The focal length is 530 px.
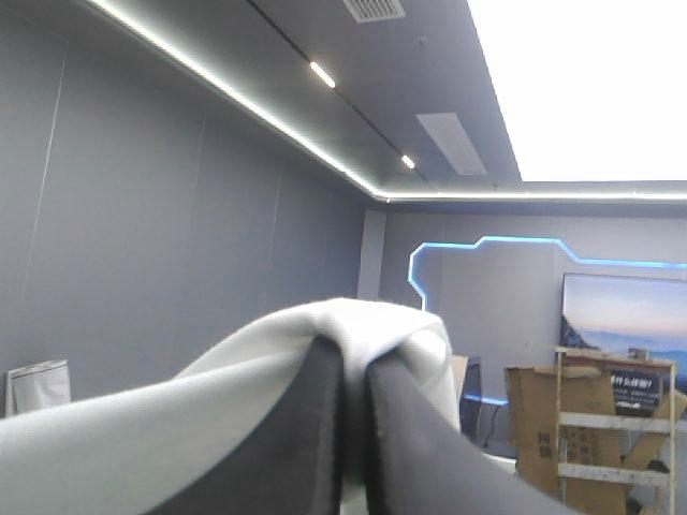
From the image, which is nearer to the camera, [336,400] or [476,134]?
[336,400]

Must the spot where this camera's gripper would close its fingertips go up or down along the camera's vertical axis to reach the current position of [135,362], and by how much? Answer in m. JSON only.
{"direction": "down", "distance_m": 0.674}

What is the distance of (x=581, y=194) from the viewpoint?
4.918 meters

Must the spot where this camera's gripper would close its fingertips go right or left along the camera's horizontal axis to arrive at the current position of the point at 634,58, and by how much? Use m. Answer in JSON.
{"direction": "right", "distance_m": 1.261}

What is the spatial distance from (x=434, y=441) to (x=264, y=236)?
4.038 metres

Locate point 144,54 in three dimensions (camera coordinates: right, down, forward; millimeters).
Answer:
(-958, -866, 2594)

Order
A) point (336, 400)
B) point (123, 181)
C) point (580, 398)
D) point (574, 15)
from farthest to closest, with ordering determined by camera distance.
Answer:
point (580, 398), point (123, 181), point (574, 15), point (336, 400)

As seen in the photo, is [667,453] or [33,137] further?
[667,453]

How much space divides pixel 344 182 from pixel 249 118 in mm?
1677

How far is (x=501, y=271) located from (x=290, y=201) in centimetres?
235.4

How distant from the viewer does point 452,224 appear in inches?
227.41

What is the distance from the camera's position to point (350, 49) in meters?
2.629

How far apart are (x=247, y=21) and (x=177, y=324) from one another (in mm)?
1786

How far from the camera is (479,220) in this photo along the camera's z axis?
223.39 inches

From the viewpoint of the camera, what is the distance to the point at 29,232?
2325 millimetres

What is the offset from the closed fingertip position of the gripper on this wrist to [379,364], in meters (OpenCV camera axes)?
(0.006, -0.007, -0.021)

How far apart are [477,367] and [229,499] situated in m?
5.389

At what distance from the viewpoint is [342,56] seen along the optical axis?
269.9cm

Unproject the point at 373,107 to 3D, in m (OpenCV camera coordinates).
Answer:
(0.195, -0.784, 3.335)

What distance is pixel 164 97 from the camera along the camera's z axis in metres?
3.060

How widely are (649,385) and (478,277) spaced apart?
1.851 metres

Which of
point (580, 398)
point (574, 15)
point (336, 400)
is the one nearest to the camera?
point (336, 400)

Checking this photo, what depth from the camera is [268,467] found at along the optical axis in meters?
0.070

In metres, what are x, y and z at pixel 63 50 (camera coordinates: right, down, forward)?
(-1.278, -0.836, 2.462)

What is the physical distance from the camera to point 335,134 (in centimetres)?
392.6

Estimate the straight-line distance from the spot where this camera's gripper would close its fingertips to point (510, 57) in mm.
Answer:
2517

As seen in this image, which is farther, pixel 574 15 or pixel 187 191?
pixel 187 191
